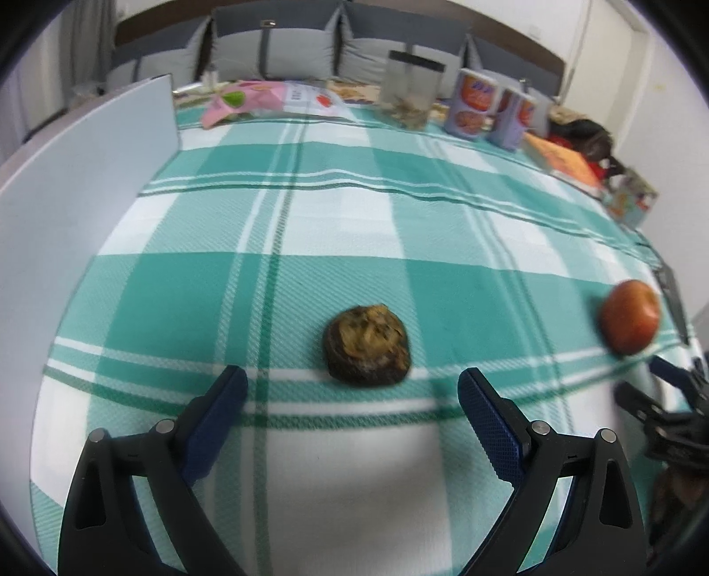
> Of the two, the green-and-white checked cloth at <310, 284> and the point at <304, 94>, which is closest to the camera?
green-and-white checked cloth at <310, 284>
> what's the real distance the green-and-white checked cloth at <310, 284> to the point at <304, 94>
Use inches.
12
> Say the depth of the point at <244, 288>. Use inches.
6
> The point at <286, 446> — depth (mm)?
99
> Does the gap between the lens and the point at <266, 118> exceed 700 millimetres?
No.
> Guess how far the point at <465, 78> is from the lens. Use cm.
29
